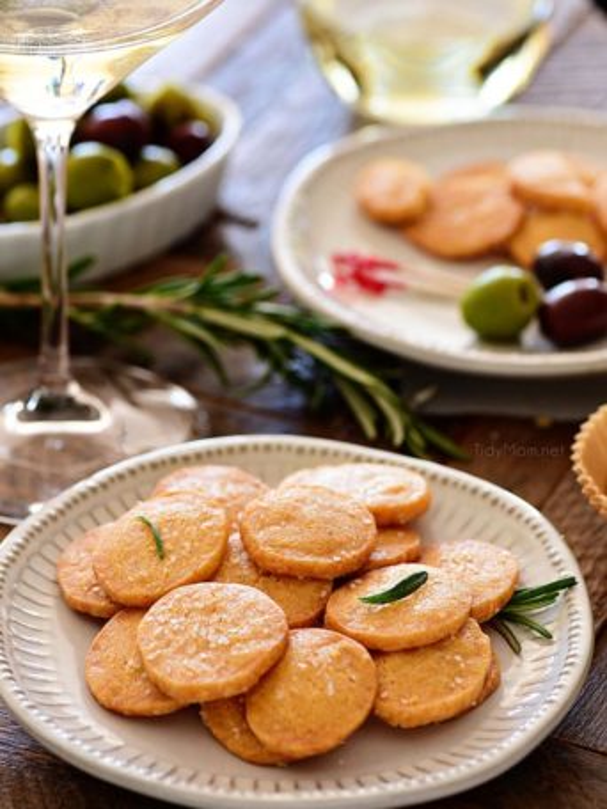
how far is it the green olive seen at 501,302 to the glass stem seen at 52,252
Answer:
roughly 16.6 cm
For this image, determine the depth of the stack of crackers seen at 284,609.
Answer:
roughly 64.3 cm
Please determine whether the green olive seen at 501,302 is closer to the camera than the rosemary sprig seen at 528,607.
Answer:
nope
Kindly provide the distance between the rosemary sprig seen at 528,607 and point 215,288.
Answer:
roughly 22.8 cm
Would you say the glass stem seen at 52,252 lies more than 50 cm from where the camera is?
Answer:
yep
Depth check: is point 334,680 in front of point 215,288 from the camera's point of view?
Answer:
yep
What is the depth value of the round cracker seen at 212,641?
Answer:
roughly 62.3 cm
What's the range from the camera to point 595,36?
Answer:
roughly 114.7 cm
